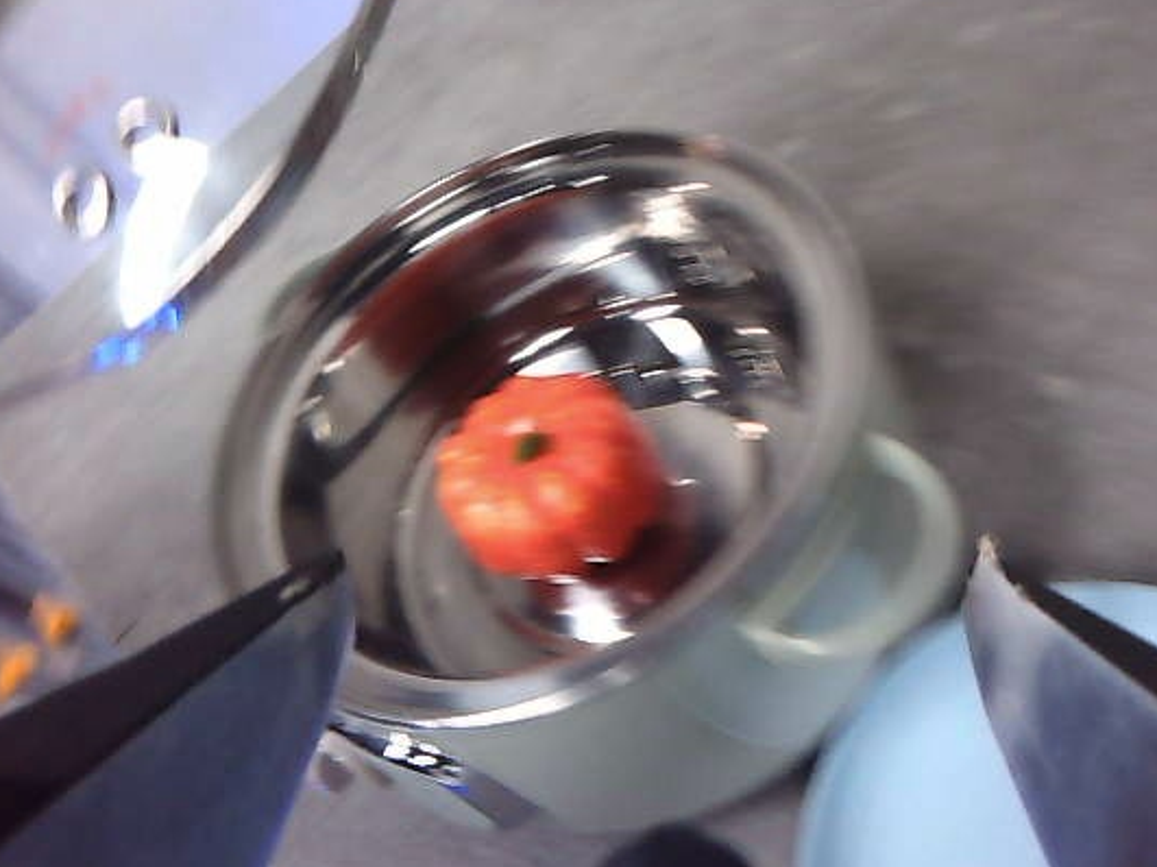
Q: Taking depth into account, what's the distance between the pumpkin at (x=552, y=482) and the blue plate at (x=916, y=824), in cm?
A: 17.1 cm
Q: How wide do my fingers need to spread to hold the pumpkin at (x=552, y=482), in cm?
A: 7.6 cm
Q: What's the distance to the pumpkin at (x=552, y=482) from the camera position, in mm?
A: 342 mm
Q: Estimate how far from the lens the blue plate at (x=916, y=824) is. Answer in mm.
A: 337 mm
